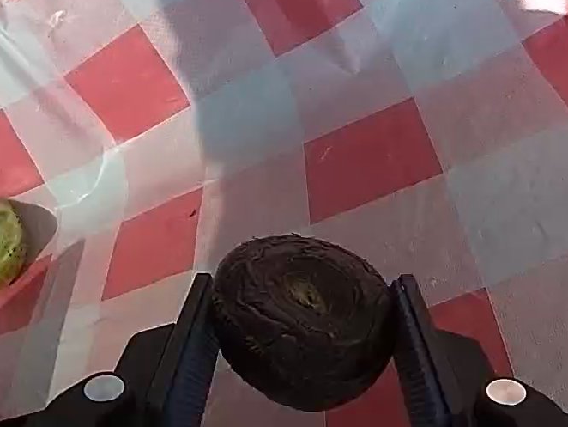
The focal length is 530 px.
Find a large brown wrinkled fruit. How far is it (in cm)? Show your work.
Location: (299, 308)
Edge pixels: (214, 323), (388, 323)
Span in the image = 388 − 214 = 174 px
True span ≈ 3.6 cm
Depth = focal length × true span ÷ span in the image = 530 × 3.6 ÷ 174 = 11.0 cm
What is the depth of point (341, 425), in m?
0.142
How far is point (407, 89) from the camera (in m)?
0.246
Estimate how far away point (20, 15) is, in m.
0.262
